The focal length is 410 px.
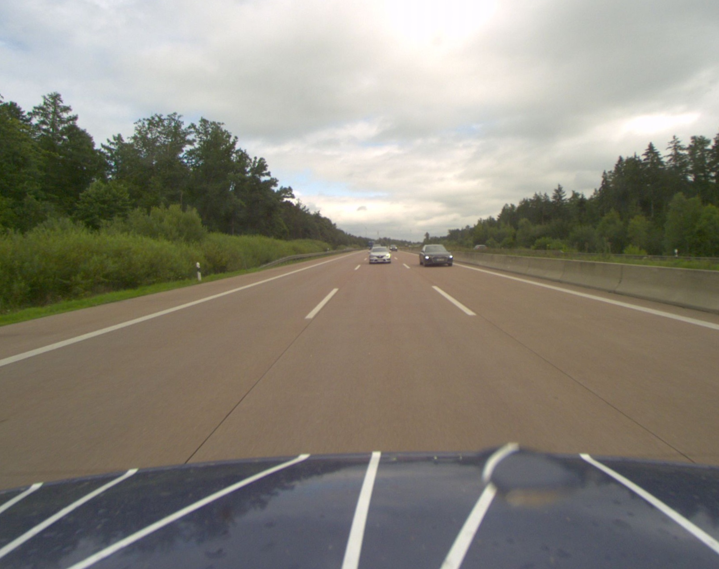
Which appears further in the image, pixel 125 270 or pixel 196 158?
pixel 196 158

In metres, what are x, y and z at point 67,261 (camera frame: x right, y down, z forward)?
(-11.78, -0.99, 17.04)

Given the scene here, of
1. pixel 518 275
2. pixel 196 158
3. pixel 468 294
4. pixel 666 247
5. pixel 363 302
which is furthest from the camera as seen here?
pixel 196 158

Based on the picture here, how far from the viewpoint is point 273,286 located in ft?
58.6

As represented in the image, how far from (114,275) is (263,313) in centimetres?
1265

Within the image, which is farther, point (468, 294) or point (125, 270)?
point (125, 270)

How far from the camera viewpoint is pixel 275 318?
9864 millimetres

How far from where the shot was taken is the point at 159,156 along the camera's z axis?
2780 inches

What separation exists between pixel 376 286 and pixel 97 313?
921cm

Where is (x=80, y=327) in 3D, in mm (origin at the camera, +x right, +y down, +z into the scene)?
(-6340, 931, 9727)

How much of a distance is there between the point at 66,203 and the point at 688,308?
93621 millimetres

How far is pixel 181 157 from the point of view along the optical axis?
75369 millimetres

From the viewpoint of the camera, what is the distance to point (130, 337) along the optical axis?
8.37 metres

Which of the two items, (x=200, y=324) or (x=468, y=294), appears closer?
(x=200, y=324)

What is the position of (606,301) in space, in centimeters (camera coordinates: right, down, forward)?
(646, 42, 1036)

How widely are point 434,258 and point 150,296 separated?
2036 centimetres

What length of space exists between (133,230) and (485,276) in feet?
87.1

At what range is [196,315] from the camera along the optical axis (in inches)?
419

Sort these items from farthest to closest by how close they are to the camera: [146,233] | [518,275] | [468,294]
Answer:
[146,233] > [518,275] > [468,294]

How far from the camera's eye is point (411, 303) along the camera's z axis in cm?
1121

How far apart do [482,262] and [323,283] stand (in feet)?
41.5

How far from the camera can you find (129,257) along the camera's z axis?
2118 centimetres

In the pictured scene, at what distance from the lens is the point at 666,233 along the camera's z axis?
5908 centimetres
